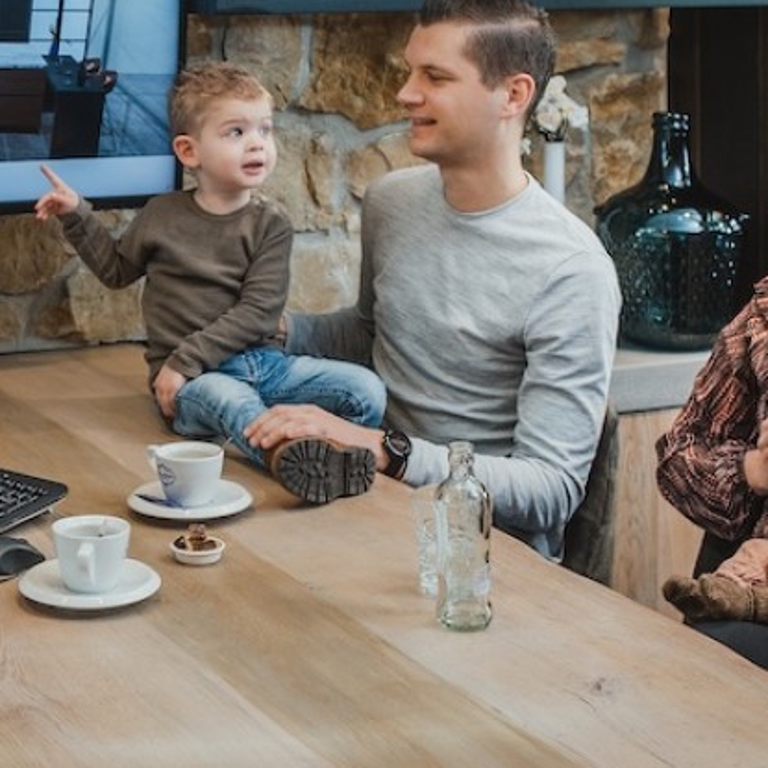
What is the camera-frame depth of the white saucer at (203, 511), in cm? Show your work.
Edge pixels: (126, 503), (253, 499)
True size across the line of sight ≈ 15.1 cm
Size in pixels = √((253 − 126)² + (503 − 499)²) = 127 px
Focal length ≈ 1950 px
Distance from the camera = focal length × true size / size in pixels = 1950 × 15.1 / 127 = 231.9 cm
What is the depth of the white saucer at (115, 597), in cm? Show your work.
Edge pixels: (16, 587), (161, 584)
True size across the line of sight ≈ 14.9 cm
Size in pixels = √((161 − 16)² + (587 − 584)²) = 145 px
Distance from the camera = focal length × true size / size in pixels = 1950 × 14.9 / 145 = 200.4 cm
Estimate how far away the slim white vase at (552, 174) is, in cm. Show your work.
Edge pixels: (556, 138), (555, 200)
True size across the line of sight ≈ 11.4 cm
Size in pixels = √((556 − 555)² + (200 − 138)²) = 62 px
Distance from the camera = focal length × true size / size in pixels = 1950 × 11.4 / 62 = 358.5 cm
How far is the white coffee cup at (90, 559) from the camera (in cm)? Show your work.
Edge pixels: (51, 537), (130, 537)
True size across the line of sight ≈ 8.1 cm
Size in pixels = 130 − 51 = 79 px
Distance from the camera = focal length × true size / size in pixels = 1950 × 8.1 / 79 = 199.9 cm
